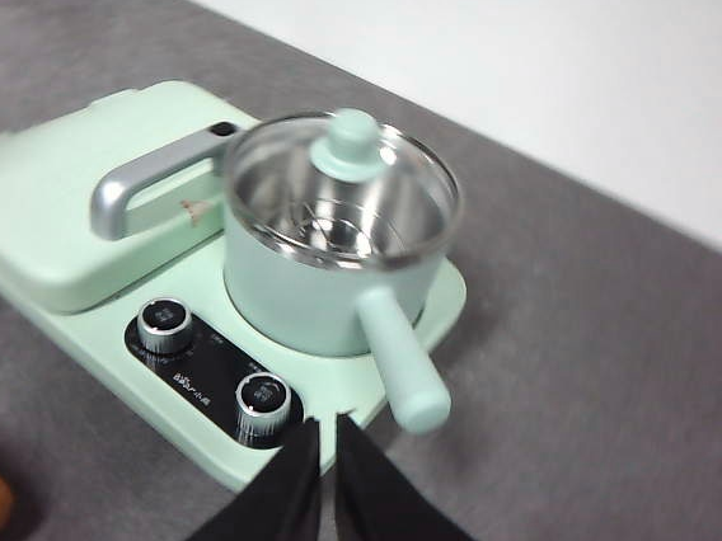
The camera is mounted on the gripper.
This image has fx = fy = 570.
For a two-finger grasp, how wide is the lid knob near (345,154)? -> About 4.3cm, judging by the image.
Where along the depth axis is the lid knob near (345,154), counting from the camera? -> It's roughly 34.3cm from the lens.
